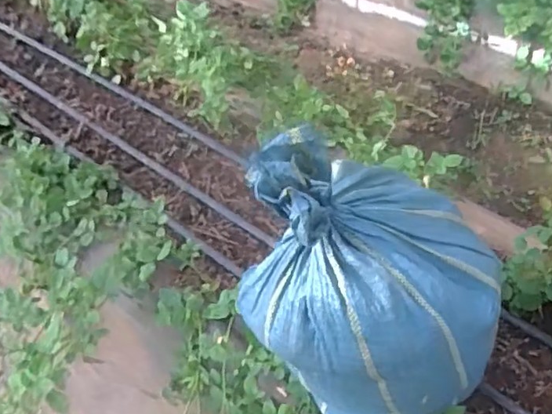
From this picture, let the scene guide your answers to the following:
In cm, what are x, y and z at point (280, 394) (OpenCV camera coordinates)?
(1.2, 33.6, 103.7)

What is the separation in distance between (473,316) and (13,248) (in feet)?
3.542

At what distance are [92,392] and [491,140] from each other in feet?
4.307

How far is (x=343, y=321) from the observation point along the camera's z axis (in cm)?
58.5

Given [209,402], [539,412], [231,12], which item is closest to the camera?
[539,412]

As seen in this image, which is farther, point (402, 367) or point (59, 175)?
point (59, 175)

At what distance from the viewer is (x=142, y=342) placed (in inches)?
52.36

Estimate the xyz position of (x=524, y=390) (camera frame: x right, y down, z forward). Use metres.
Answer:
(0.447, 0.335, 0.952)

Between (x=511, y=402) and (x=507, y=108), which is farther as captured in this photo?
(x=507, y=108)

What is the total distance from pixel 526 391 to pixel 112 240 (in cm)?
92.6

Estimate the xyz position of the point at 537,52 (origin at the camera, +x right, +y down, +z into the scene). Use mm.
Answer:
(838, -507, 1723)

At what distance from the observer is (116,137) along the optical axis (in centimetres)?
158.4

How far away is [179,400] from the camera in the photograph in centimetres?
113.7

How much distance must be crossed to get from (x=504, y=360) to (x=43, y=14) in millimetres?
1656

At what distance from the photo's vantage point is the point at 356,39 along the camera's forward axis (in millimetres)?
2087

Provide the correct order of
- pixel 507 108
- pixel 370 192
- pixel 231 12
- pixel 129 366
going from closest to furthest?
pixel 370 192 → pixel 129 366 → pixel 507 108 → pixel 231 12

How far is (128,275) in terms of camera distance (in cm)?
123.9

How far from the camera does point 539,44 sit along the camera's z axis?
168.6 centimetres

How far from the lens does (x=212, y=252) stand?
127.8 cm

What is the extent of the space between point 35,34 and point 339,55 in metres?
0.929

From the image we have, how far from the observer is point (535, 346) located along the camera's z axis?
983mm

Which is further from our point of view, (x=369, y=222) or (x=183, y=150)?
(x=183, y=150)

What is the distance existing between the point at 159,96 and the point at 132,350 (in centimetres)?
67.6
